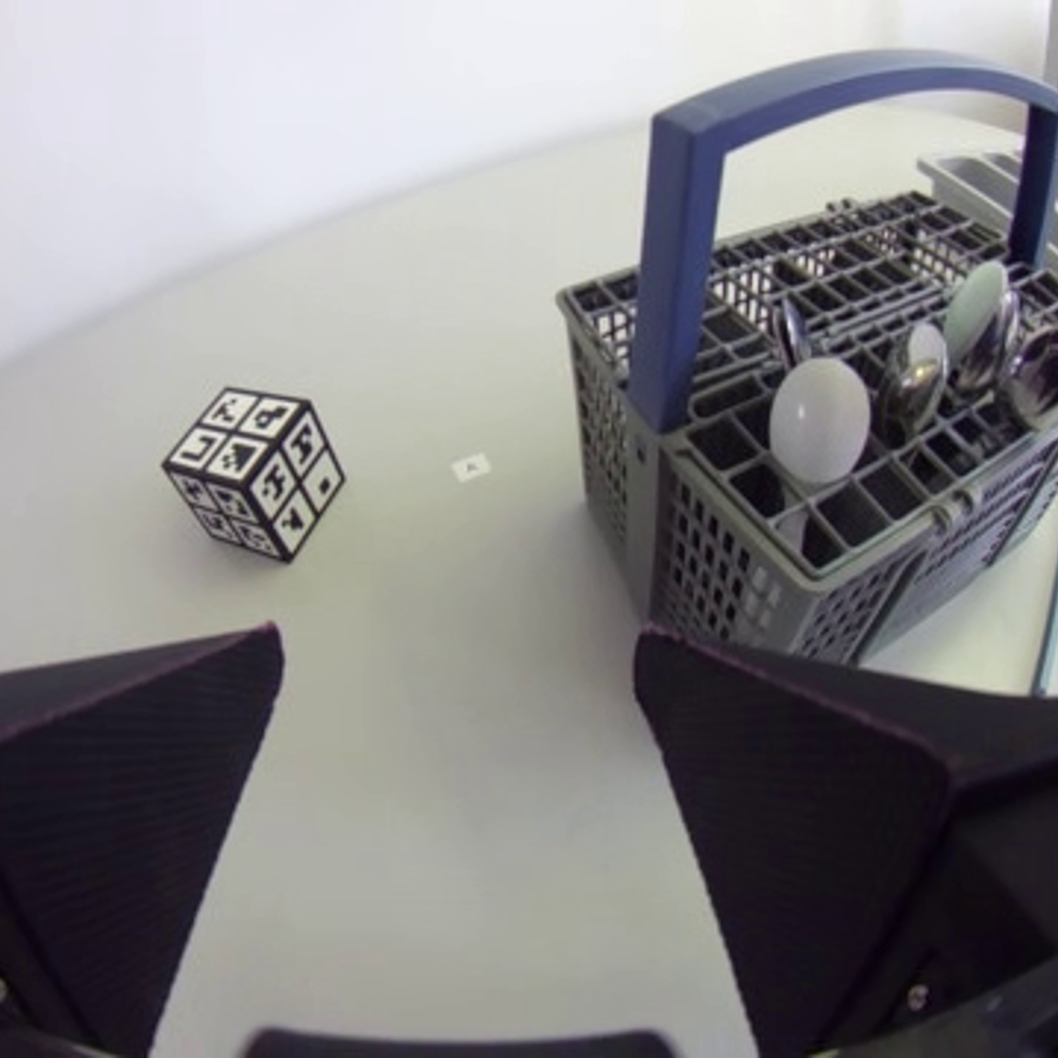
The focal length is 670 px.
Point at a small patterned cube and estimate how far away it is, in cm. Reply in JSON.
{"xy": [254, 468], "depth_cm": 29.8}
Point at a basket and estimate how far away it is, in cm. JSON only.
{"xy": [815, 592], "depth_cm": 14.5}
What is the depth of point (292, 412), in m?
0.319
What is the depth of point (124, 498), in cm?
39.4
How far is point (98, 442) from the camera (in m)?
0.442
